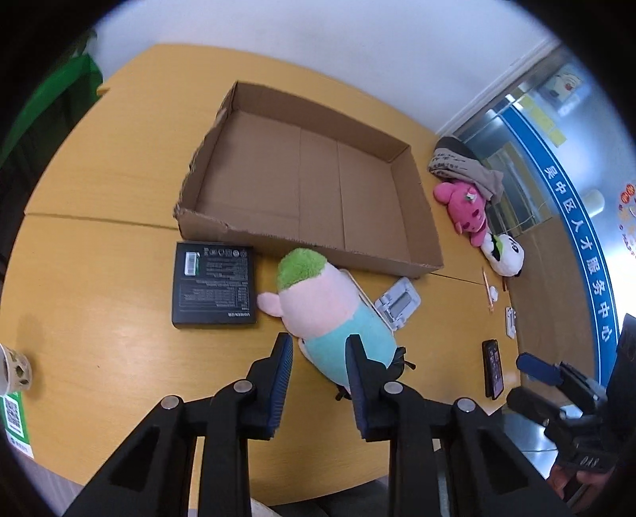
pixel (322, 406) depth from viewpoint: 31.0 cm
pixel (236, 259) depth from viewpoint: 29.3 cm
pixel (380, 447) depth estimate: 32.3 cm
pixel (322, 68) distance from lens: 69.4 cm
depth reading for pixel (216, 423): 6.4 cm
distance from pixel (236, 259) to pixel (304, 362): 16.6 cm
